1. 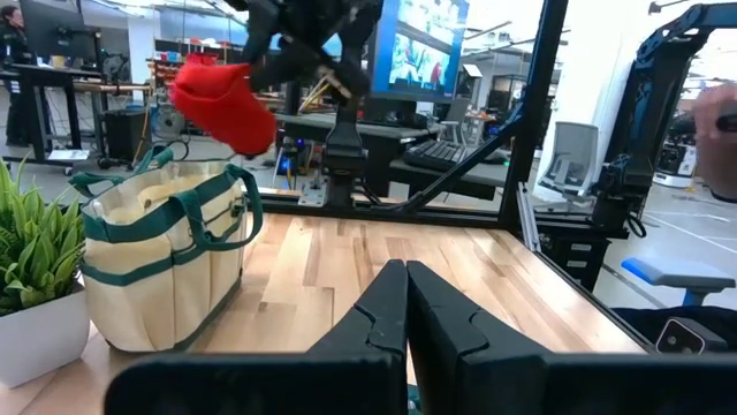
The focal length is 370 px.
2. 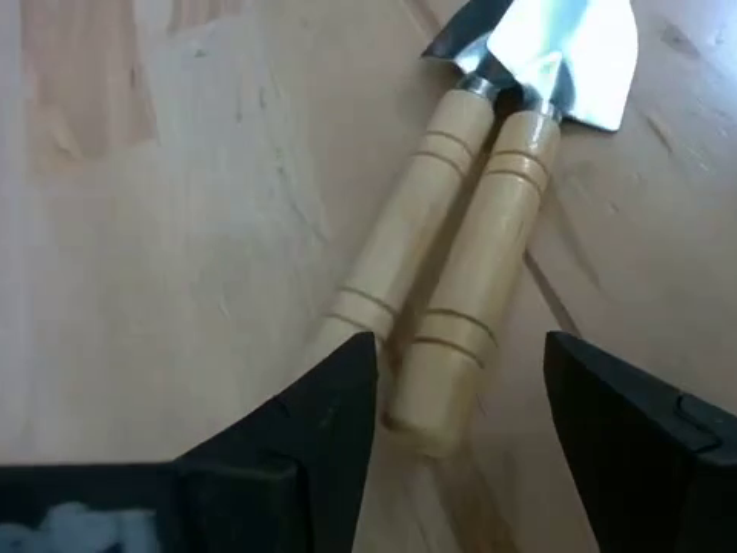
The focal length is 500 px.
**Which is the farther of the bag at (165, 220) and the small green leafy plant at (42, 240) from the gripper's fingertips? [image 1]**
The small green leafy plant.

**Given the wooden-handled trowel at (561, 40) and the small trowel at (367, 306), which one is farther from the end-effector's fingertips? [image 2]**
The wooden-handled trowel.

